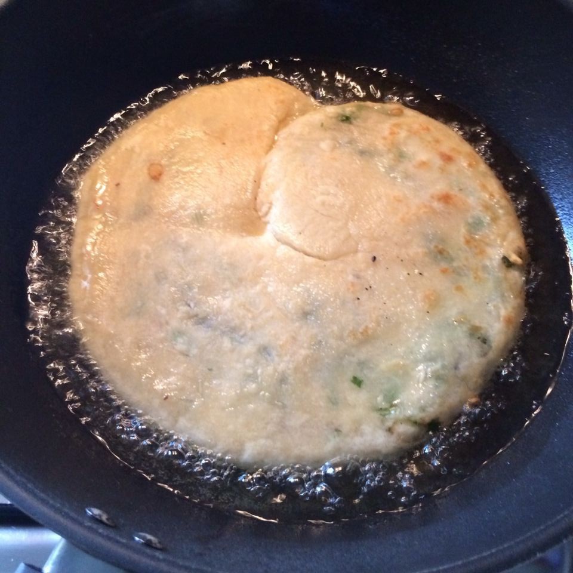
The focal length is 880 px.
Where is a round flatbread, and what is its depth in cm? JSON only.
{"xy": [295, 271], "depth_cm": 37.6}
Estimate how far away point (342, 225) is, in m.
0.39
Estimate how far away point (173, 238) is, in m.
0.39
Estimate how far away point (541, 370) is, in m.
0.40
